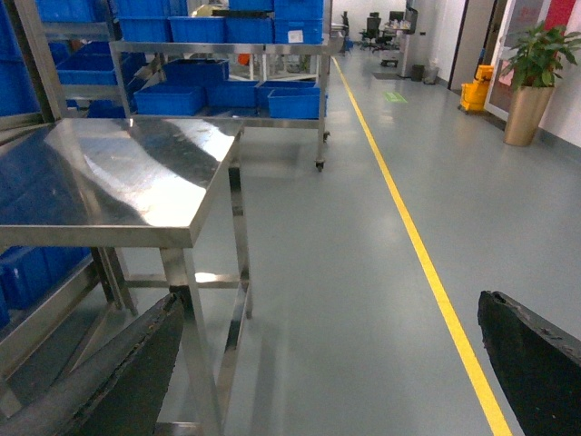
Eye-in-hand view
[request] what is distance of the spot at pixel [264, 328] to the camera
Options: 229.4 centimetres | 90.1 centimetres | 143.8 centimetres | 56.5 centimetres
[reply] 143.8 centimetres
[request] Along the viewing direction, how far away is the spot at pixel [190, 131]?
Options: 45.9 centimetres | 99.9 centimetres | 67.7 centimetres
[reply] 99.9 centimetres
[request] Would the spot at pixel [110, 350] be farther from the viewpoint than the spot at pixel [47, 86]?
Options: No | Yes
[reply] No
[request] How far off is the spot at pixel [190, 131] from the spot at pixel [146, 171]?
Options: 29.2 centimetres | 57.7 centimetres
[reply] 29.2 centimetres
